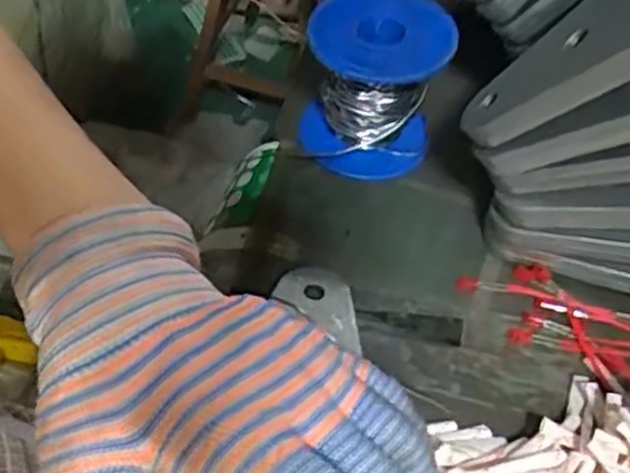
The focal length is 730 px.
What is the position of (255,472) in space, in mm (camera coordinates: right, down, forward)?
(-15, 58, 178)

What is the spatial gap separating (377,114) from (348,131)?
21 millimetres

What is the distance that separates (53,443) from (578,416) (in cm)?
18.8

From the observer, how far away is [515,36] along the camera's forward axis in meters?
0.33

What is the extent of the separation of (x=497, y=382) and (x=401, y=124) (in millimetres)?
129

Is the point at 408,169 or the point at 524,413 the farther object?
the point at 408,169

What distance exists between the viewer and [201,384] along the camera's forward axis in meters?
0.20

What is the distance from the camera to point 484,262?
32.8cm

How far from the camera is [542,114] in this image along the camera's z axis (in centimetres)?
26.7

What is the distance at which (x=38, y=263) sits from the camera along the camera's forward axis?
216 millimetres

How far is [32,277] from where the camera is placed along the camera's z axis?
0.22m

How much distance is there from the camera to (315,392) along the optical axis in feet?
0.69

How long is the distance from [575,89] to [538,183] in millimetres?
47

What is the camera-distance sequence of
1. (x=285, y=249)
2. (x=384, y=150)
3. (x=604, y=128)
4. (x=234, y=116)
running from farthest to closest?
(x=234, y=116), (x=384, y=150), (x=285, y=249), (x=604, y=128)

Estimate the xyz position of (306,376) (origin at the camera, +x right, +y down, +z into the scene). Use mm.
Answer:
(-2, 41, 210)

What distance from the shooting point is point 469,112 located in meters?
0.30

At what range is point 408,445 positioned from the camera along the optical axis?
21.3cm

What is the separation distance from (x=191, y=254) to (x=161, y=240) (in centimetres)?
1.6

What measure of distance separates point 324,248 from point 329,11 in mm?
107

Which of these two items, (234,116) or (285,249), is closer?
(285,249)

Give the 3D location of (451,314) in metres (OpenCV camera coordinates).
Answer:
(0.057, 0.033, 0.309)

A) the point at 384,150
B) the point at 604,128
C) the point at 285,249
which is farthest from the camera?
the point at 384,150
